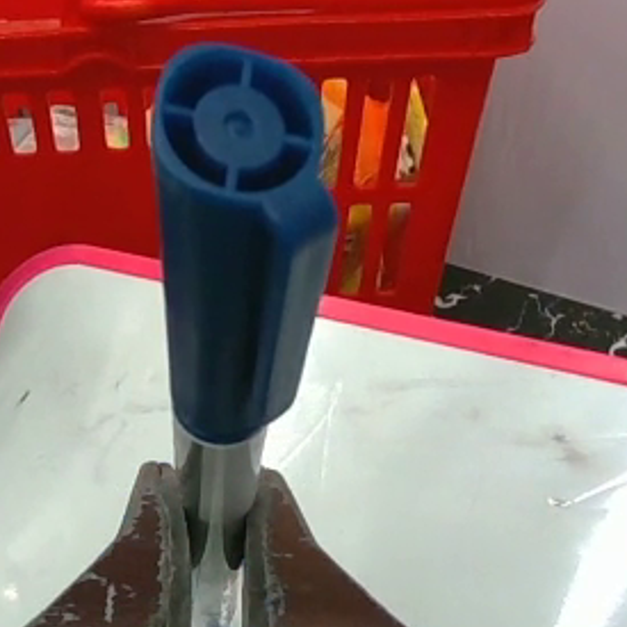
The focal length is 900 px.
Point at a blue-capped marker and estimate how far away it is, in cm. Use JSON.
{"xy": [247, 208], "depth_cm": 5.7}
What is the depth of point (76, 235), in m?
0.347
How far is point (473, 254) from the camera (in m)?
0.611
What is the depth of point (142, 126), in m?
0.320
